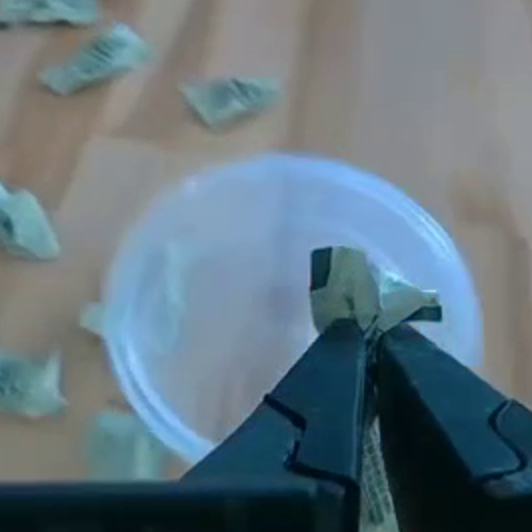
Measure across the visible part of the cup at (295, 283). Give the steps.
Physical size ≈ 10.6 cm
Edge pixels: (107, 347), (446, 233)
Size in pixels = √((446 − 107)² + (347 − 233)²) = 358 px
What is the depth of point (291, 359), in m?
0.259
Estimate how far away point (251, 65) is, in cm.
36.0
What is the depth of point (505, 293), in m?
0.299
